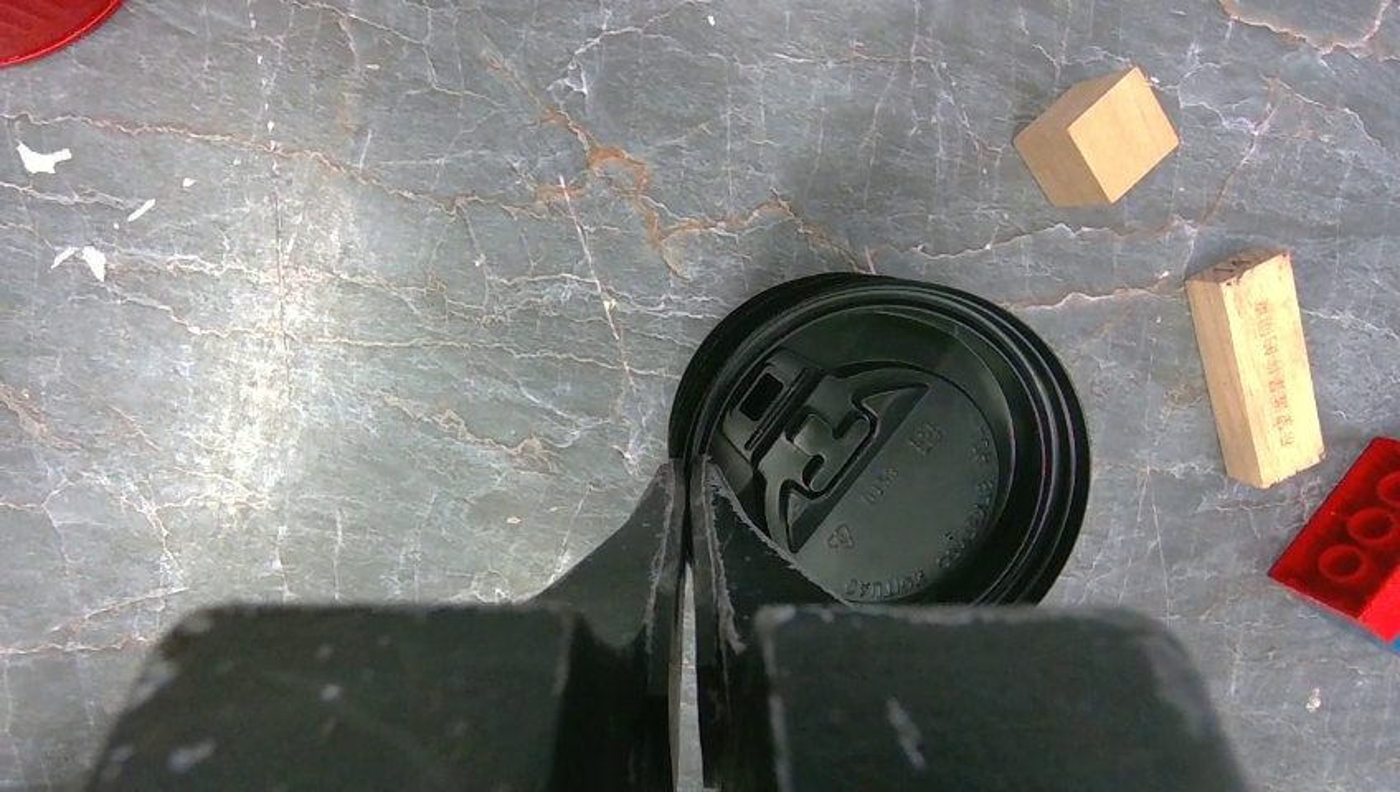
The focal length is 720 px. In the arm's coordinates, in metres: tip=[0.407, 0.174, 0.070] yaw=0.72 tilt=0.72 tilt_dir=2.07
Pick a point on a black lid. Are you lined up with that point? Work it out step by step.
Black lid: at (877, 403)
Spot straight below the gripper: (651, 417)
Offset right in the picture ~ 0.044 m
Offset up in the picture ~ 0.014 m
Picture right, in the arm's axes = (cos(yaw), sin(yaw)) = (cos(0.72), sin(0.72)) = (0.752, 0.659)
Picture up, in the arm's axes = (-sin(yaw), cos(yaw)) = (-0.659, 0.752)
Move = offset right * picture right + offset up * picture up = 0.044 * (0.752, 0.659) + 0.014 * (-0.659, 0.752) = (0.024, 0.040) m
New position = tip + move = (0.407, 0.174) + (0.024, 0.040) = (0.431, 0.214) m
Distance to move = sqrt(0.024**2 + 0.040**2) = 0.047 m
Lined up (within 0.02 m)? 0.047 >= 0.02, so no
